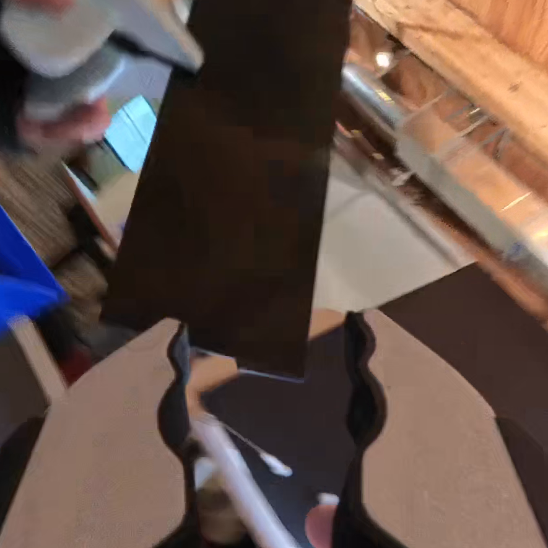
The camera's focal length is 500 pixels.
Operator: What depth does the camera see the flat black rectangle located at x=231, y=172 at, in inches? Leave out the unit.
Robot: 7.9
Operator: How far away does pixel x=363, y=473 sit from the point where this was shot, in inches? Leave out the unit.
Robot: 3.0
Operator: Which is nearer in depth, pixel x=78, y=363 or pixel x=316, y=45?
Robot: pixel x=316, y=45
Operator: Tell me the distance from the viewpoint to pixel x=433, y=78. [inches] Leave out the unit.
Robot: 179.0
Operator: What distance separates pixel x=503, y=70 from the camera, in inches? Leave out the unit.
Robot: 138.3
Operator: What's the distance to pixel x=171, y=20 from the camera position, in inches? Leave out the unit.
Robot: 8.6
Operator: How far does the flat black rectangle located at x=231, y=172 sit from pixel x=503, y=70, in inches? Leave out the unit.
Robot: 151.0
